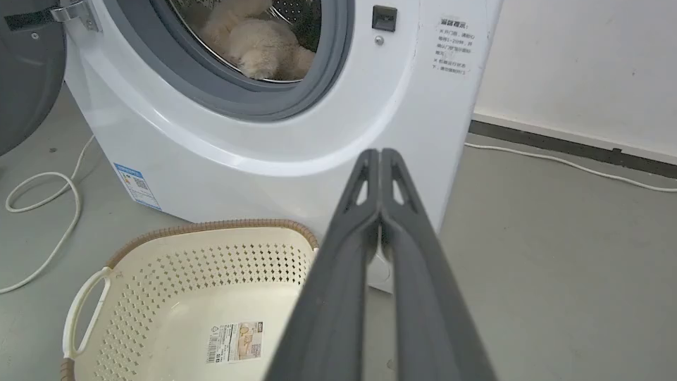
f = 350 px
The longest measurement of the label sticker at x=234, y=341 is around 0.089 m.
